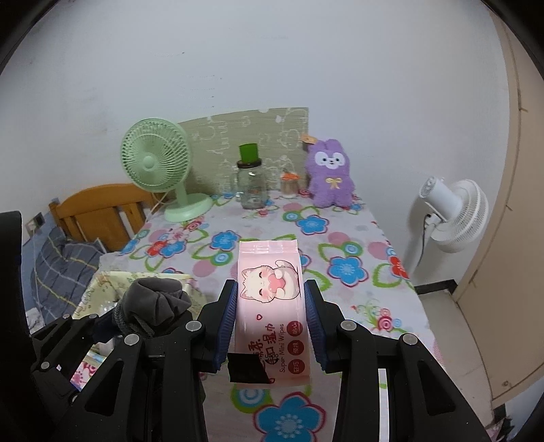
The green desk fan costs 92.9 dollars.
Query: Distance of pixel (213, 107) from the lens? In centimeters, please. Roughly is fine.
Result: 57
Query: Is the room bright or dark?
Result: Bright
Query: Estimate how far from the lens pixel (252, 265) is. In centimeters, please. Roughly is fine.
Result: 13
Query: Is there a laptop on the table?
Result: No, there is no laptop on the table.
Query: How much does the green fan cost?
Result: 92.9 dollars
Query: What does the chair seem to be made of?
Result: Brown wood
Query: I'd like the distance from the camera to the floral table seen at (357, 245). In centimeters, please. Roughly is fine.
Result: 44
